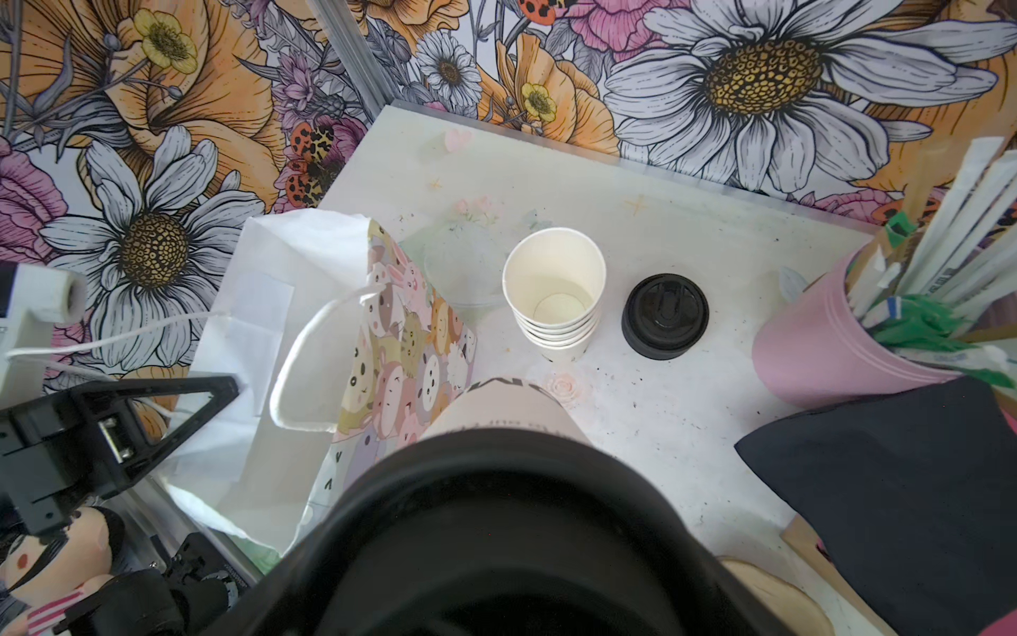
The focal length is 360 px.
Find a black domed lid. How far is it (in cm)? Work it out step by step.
Pixel: (665, 316)
Edges: (635, 287), (692, 344)
Span in the image = √((692 − 635)² + (344 − 287)²) = 81 px
Physical span ≈ 8.6 cm
Depth = focal length × physical span / span in the image = 360 × 8.6 / 81 = 38.2 cm
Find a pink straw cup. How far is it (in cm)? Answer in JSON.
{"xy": [821, 363], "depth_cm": 30.6}
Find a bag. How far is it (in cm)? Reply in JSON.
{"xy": [358, 372], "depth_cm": 22.0}
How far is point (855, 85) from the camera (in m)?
0.343
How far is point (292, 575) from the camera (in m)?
0.072
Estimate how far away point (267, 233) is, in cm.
27.7
